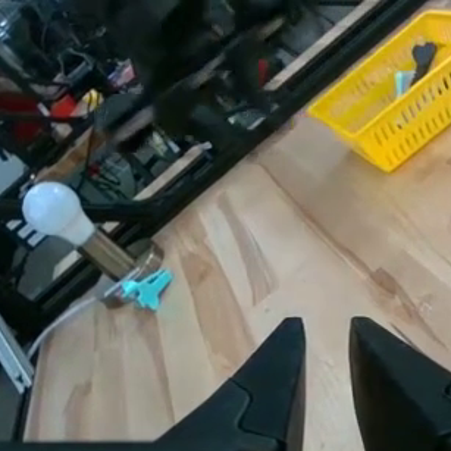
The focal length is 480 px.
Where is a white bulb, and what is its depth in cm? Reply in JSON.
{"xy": [53, 213], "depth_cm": 51.2}
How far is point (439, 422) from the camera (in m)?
0.062
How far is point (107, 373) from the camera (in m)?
0.477
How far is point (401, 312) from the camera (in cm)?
31.2
